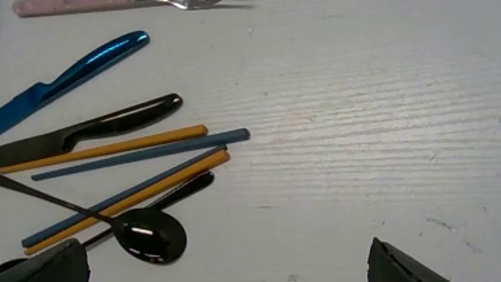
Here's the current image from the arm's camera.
* **the glossy black serrated knife near 36,147 vs the black spoon near 151,234 gripper proximity:** The black spoon.
* **the blue utensil near 238,134 vs the blue knife near 112,52 gripper proximity:** The blue utensil.
